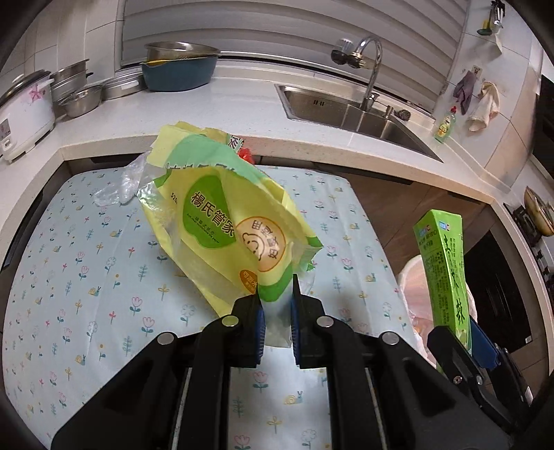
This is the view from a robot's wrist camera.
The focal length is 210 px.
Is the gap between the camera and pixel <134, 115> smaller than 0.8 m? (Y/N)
Y
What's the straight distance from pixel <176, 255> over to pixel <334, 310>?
Estimated: 0.192 m.
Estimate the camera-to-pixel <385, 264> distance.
That's 0.302 m.
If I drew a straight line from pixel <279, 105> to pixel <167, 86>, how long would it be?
Roughly 0.366 m in a straight line.
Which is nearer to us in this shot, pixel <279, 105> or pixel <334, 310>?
It's pixel <334, 310>.
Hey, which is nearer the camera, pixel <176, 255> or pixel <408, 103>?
Pixel <176, 255> is in front.
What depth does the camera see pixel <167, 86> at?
Roughly 0.496 m from the viewpoint.
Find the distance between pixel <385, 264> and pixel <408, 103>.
Around 1.071 m.
